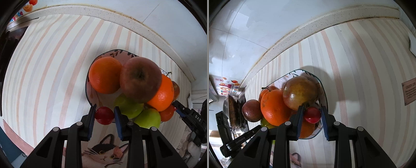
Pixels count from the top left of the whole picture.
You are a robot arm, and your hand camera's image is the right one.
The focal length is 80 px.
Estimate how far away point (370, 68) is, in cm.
12.8
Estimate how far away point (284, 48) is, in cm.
25.8
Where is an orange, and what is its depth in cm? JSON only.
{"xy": [273, 107], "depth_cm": 13.7}
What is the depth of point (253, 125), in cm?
34.7
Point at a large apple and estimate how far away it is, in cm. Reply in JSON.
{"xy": [300, 94], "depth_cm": 12.3}
